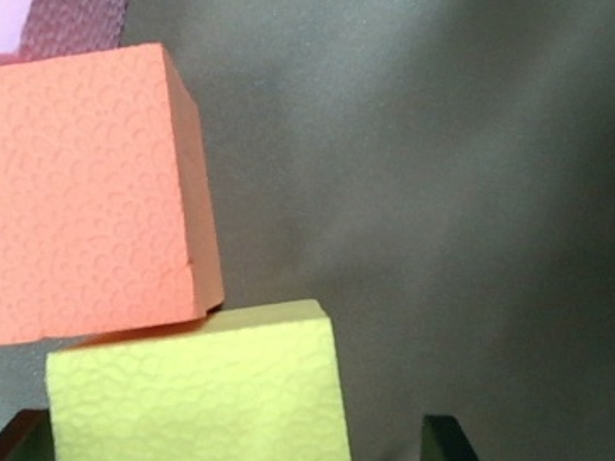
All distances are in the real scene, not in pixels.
Question: what is distance between the spot at pixel 29,127 and the spot at pixel 485,301
Answer: approx. 13.5cm

Question: i need the depth for the yellow block at 206,458
Answer: approx. 13.3cm

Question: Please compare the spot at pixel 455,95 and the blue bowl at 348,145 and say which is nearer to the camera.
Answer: I can't answer that: there isn't a blue bowl in the photo.

Question: Estimate, in the real 3D scene, the distance from the spot at pixel 544,200 to the spot at pixel 408,345.
Answer: approx. 6.0cm

